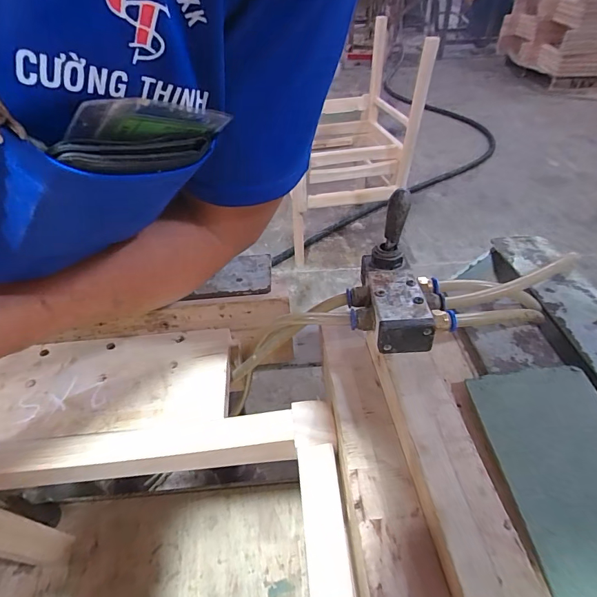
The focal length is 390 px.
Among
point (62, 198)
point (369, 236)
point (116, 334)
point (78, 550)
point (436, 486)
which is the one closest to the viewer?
point (62, 198)

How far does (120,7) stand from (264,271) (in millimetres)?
283

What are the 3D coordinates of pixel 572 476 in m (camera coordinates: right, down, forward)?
(0.176, 0.115, 0.253)

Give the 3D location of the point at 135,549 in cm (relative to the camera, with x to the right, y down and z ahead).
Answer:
(-26.2, 40.4, 63.2)

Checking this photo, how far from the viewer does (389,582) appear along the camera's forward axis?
20.0cm

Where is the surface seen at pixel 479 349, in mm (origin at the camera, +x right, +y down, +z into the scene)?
(151, 42, 327)

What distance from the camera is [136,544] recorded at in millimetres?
637

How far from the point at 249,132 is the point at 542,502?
29.2cm

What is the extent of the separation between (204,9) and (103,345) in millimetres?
336

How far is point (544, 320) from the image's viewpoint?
1.117ft

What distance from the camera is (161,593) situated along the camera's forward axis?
1.936 feet

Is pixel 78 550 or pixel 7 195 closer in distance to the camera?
pixel 7 195

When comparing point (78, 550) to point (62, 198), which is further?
point (78, 550)

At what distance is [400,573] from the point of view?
0.203 m

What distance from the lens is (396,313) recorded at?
289 millimetres

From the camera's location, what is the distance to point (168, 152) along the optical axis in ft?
0.629

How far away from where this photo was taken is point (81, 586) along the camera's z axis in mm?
601

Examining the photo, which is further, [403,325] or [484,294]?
[484,294]

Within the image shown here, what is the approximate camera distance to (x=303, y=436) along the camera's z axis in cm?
30.7

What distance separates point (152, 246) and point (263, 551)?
553 mm

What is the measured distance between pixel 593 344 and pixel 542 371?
6.4 cm

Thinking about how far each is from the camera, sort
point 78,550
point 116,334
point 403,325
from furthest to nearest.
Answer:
point 78,550, point 116,334, point 403,325
